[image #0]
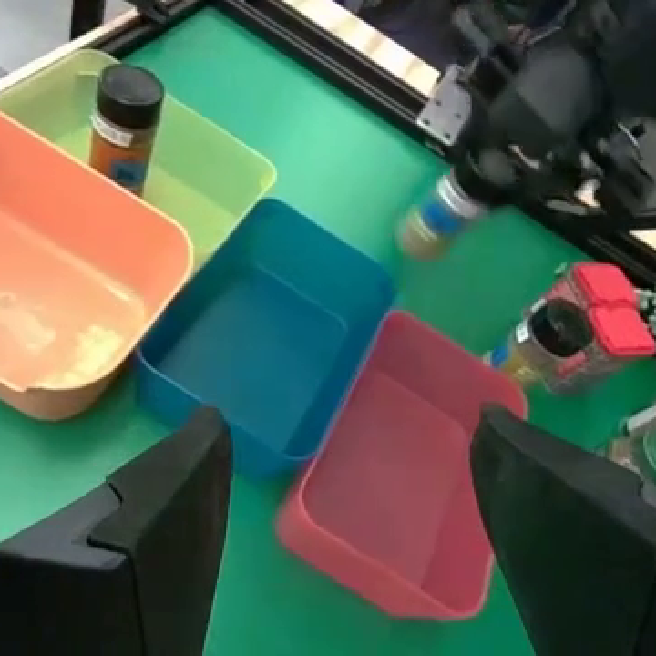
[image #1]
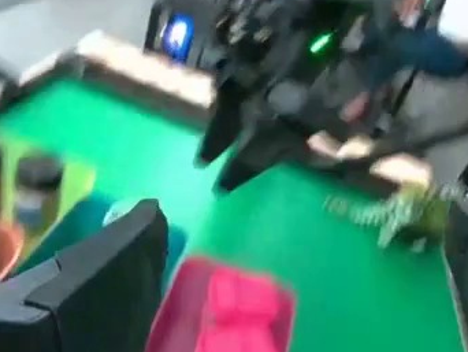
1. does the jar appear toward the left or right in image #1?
left
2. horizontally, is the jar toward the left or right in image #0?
left
